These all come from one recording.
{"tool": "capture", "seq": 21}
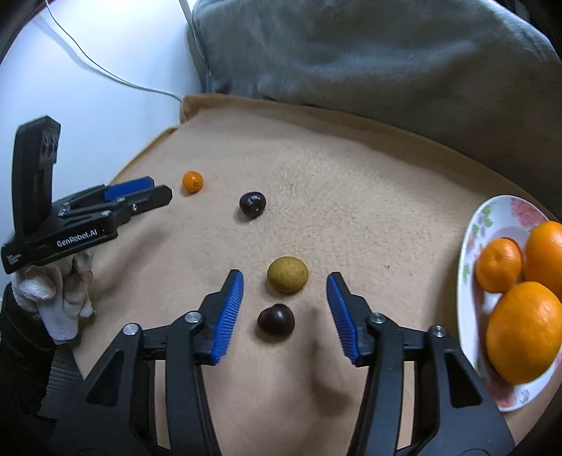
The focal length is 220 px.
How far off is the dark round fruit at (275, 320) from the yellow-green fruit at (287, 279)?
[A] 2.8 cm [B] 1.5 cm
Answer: A
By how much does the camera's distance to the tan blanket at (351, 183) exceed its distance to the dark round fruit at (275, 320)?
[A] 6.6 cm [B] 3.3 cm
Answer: A
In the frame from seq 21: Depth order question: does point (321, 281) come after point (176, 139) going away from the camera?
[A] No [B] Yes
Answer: A
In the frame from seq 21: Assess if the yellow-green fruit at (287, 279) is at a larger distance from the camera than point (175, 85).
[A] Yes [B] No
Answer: B
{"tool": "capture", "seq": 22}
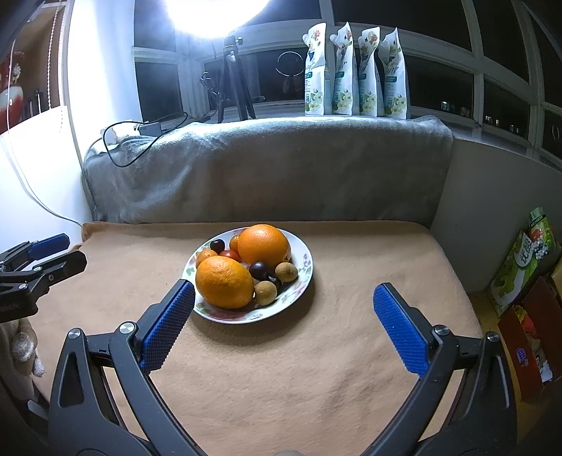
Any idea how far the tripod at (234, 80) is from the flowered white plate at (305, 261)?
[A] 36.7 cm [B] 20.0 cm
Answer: A
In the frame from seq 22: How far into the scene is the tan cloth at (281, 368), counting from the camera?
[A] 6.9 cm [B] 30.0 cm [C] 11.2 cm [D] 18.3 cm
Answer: D
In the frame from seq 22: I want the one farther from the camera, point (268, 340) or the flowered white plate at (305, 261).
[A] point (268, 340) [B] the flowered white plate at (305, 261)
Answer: B
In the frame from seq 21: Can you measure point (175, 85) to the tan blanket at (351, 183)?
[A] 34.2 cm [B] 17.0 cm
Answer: A
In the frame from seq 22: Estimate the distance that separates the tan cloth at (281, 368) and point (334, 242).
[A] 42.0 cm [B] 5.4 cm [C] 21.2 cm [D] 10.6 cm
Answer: C
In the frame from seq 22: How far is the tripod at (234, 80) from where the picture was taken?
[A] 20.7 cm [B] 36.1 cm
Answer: B
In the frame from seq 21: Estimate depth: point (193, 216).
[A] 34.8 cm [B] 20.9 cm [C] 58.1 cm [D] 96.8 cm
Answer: B
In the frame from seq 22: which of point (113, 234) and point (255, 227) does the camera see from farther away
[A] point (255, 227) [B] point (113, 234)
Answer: B
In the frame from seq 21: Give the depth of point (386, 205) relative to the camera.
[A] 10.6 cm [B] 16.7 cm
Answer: B
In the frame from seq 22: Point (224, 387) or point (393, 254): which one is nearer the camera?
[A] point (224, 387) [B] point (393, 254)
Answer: A
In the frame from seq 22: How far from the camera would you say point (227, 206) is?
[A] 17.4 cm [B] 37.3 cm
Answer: B
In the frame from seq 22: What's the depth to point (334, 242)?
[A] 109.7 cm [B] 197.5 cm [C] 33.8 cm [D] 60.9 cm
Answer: C
